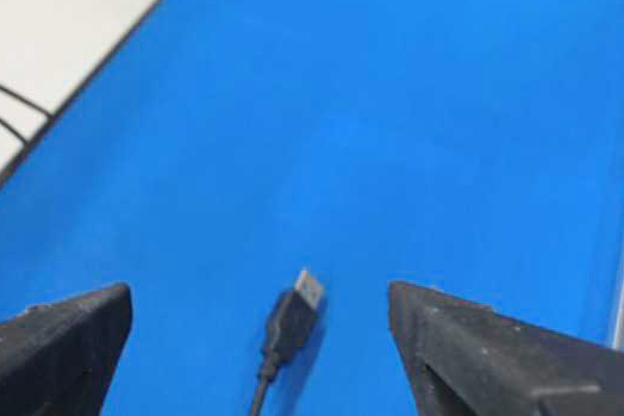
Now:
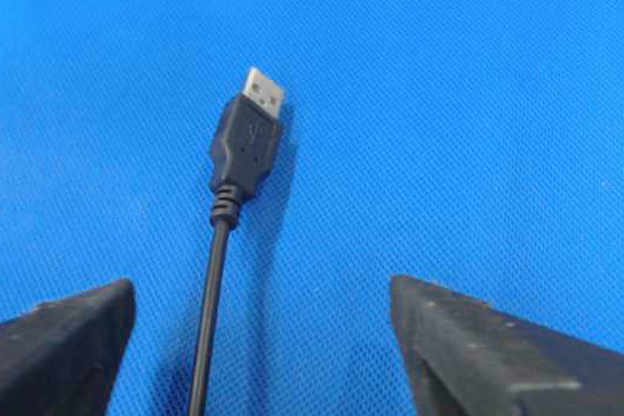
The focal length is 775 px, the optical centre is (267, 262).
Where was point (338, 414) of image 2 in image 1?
out of view
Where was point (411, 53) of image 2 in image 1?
[418, 275]
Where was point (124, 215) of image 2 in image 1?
[196, 357]
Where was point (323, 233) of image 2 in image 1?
[334, 398]
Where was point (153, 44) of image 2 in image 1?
[235, 233]
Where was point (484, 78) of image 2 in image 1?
hidden
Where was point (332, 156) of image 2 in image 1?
[349, 343]
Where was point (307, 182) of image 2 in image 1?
[329, 359]
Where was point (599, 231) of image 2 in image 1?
out of view
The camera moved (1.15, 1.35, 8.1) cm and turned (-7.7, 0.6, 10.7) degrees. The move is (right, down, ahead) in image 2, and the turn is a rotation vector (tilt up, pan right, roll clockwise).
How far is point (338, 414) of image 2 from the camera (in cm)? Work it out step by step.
Match in image 1: out of view, so can't triangulate
Depth ≈ 16.8 cm
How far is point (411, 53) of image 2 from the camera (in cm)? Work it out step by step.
Match in image 1: (418, 275)
Lens distortion: small
Without the rotation = (418, 275) rotated by (7.7, -0.6, -10.7) degrees = (401, 143)
Disparity in y = 143 - 53 = 90 px
Pixels from centre = 143 - 262 = -119 px
Depth = (focal length × move down - pixels from centre × move ahead) / disparity = (775 × 1.35 - (-119) × 8.1) / 90 = (1046.25 - (-963.9)) / 90 = 2010.15 / 90 = 22.3 cm
